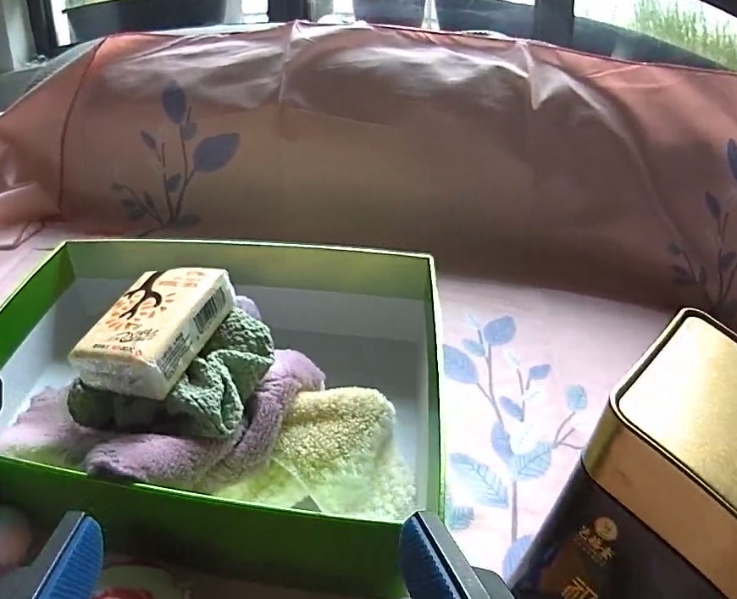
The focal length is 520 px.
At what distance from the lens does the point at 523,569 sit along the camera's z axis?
18.6 centimetres

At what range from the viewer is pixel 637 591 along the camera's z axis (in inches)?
5.34

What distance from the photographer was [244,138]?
0.50 meters

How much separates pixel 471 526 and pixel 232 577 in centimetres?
12.7

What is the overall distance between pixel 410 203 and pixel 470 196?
0.06 meters

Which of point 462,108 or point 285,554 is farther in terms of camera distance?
point 462,108

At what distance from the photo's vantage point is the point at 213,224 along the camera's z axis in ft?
1.80

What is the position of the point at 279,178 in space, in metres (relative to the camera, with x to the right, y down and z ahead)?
(-0.085, -0.123, 0.510)

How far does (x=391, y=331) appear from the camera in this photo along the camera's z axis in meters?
0.37

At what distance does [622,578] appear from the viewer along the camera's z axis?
14.0 centimetres

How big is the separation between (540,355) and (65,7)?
1388mm

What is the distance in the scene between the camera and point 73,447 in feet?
0.66

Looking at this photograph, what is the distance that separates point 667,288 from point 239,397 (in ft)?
1.44

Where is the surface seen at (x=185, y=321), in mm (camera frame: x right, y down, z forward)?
(-81, 9, 223)

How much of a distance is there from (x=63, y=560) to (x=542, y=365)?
1.134 ft

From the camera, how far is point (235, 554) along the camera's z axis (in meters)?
0.20

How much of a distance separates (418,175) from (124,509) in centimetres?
39.5

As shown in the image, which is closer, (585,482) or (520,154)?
(585,482)

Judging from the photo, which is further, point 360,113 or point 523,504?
point 360,113

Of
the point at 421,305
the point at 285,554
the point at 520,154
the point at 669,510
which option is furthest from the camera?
the point at 520,154

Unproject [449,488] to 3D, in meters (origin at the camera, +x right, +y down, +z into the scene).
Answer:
(0.048, 0.103, 0.276)

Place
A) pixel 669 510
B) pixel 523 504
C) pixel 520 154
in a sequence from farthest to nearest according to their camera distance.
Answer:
pixel 520 154
pixel 523 504
pixel 669 510

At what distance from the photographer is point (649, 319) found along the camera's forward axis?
438 millimetres
